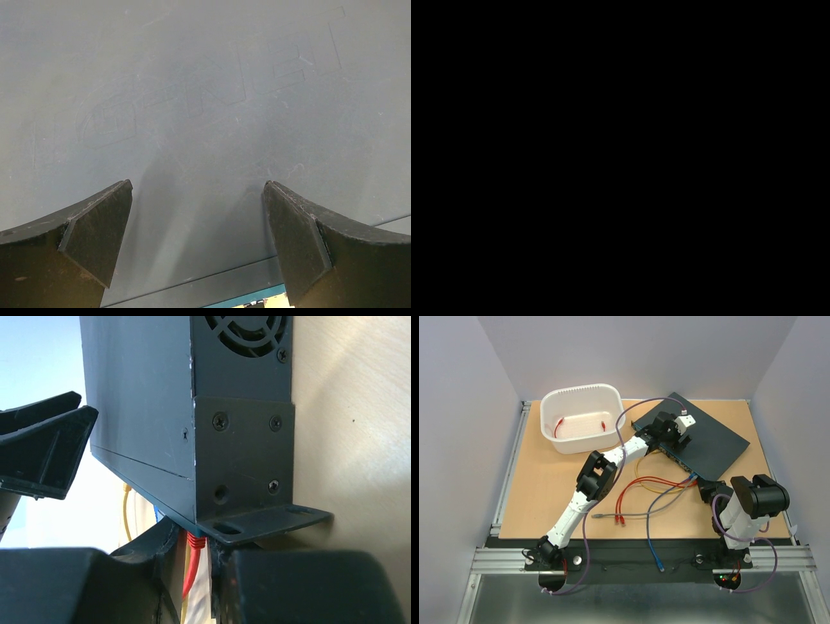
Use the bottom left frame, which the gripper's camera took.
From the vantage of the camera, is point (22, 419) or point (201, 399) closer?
point (201, 399)

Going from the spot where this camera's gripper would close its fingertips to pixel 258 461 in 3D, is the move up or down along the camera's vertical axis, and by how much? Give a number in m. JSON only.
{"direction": "up", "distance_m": 0.023}

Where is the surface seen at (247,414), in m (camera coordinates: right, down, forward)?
(0.014, -0.019, 0.086)

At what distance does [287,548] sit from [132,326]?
0.433 ft

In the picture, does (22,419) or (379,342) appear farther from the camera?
(22,419)

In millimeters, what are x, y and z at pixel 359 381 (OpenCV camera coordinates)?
(45, -27, 74)

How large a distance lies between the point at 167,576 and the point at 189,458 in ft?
0.12

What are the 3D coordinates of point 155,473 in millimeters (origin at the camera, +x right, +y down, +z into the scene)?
(-23, 1, 115)

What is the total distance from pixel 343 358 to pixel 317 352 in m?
0.01

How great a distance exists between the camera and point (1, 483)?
0.632 feet

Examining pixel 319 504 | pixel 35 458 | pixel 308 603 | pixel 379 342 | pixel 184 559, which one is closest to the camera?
pixel 308 603

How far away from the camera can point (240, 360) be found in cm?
8.3

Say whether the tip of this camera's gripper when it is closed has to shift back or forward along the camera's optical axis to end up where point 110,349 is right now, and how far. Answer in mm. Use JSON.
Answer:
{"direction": "forward", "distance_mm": 39}

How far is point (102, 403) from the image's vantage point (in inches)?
9.68

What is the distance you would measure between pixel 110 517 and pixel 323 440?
46.6 cm

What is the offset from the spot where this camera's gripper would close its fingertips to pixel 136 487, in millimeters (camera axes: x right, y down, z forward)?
(-36, -10, 3)

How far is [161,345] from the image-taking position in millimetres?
96

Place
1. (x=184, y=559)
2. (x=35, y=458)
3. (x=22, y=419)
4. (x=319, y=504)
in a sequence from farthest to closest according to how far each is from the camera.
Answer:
(x=22, y=419)
(x=35, y=458)
(x=184, y=559)
(x=319, y=504)

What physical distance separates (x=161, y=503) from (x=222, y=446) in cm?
4.6

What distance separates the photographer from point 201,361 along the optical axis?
0.08 meters

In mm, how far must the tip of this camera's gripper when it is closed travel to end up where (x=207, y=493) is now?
68

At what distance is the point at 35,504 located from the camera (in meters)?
0.41

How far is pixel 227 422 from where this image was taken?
0.08 m

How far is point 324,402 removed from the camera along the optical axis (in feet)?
0.28

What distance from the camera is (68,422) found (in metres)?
0.22

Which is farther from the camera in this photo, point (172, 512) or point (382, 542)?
point (172, 512)
